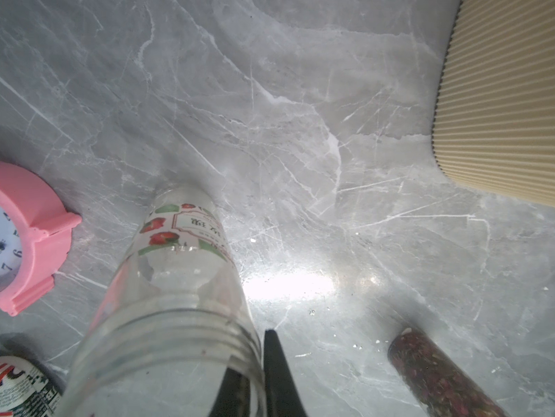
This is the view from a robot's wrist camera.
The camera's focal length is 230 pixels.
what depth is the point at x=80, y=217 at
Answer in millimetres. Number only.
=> 196
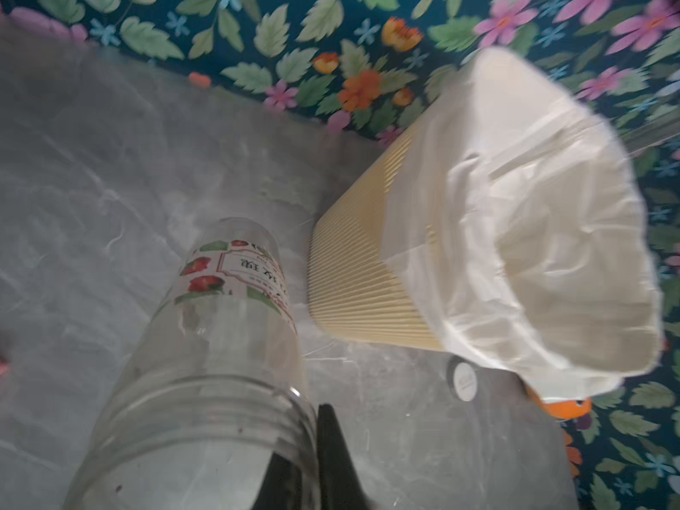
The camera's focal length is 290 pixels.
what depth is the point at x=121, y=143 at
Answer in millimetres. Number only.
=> 351
